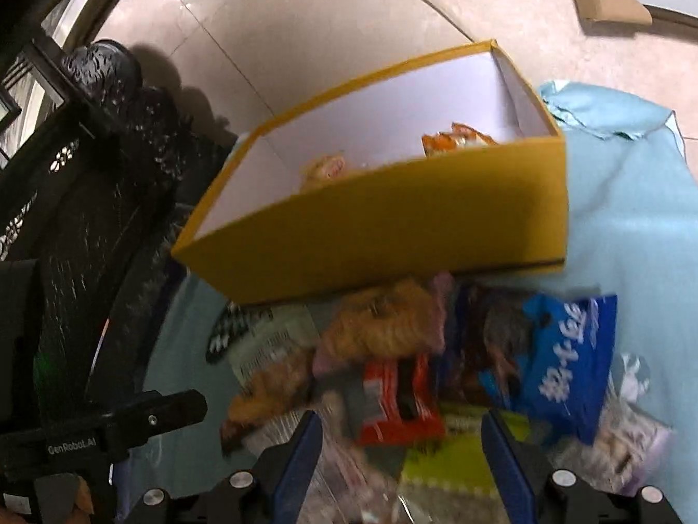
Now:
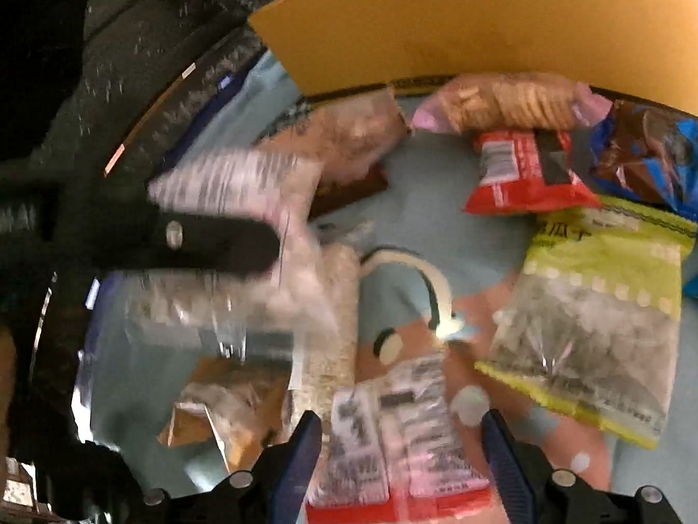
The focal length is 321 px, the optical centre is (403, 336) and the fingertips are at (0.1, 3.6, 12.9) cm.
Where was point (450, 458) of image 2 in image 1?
out of view
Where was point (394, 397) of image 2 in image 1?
out of view
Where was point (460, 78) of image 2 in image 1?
[342, 310]
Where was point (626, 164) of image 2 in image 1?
[464, 385]
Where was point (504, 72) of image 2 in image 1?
[376, 291]
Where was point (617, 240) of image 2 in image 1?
[460, 448]
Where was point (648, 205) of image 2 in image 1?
[490, 407]
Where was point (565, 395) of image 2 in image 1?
out of view
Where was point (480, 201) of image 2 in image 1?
[366, 437]
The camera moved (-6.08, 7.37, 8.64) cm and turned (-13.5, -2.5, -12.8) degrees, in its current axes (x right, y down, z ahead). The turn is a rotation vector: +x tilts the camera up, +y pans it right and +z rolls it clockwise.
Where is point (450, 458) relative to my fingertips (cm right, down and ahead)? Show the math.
Match in image 1: out of view, so can't triangulate
Estimated depth ≈ 12.1 cm
Right of the camera ≈ 1.9 cm
Down from the camera ≈ 4.9 cm
From the fingertips = (right, down, depth) − fingertips = (1.9, 4.9, 12.1) − (0.1, 3.6, 12.9) = (1.8, 1.3, -0.8) cm
If I closed now, would that point be between the fingertips? yes
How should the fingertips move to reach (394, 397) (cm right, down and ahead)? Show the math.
Match in image 1: out of view, so can't triangulate
Estimated depth ≈ 13.7 cm
Right of the camera = (x − centre x) × depth ÷ focal length = (394 − 403) × 13.7 ÷ 321 = -0.4 cm
Down from the camera = (y − centre y) × depth ÷ focal length = (397 − 336) × 13.7 ÷ 321 = 2.6 cm
From the fingertips = (right, down, depth) − fingertips = (-0.4, 2.6, 13.7) − (0.1, 3.6, 12.9) = (-0.5, -1.0, 0.8) cm
If I closed now, would that point be between the fingertips? maybe
